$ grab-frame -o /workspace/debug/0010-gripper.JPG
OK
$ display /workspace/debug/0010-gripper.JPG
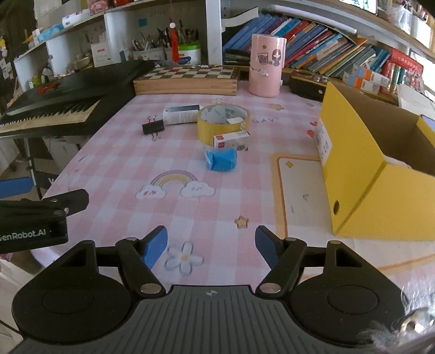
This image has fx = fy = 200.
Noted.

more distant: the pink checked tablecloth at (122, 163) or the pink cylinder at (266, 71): pink cylinder
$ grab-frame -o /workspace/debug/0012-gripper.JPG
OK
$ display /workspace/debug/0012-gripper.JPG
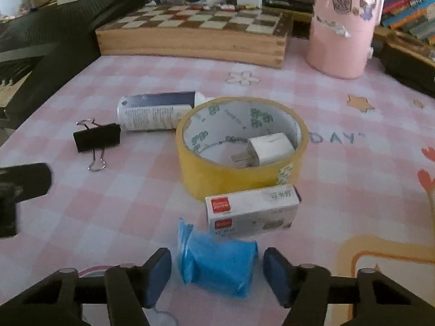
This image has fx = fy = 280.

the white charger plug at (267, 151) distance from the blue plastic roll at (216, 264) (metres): 0.089
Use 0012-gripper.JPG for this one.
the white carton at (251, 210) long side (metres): 0.056
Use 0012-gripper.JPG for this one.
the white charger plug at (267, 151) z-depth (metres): 0.190
